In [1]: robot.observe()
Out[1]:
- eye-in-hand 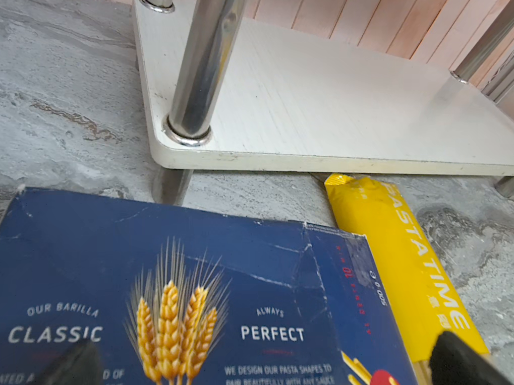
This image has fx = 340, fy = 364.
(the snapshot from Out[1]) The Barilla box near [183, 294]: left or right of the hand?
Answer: Left!
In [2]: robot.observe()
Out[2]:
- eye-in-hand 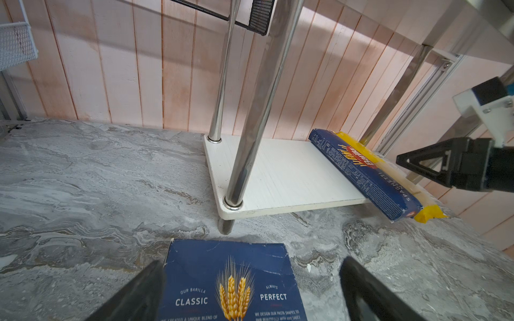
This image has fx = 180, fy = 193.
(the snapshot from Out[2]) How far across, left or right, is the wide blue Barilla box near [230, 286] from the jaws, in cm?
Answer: That's 2.1 centimetres to the left.
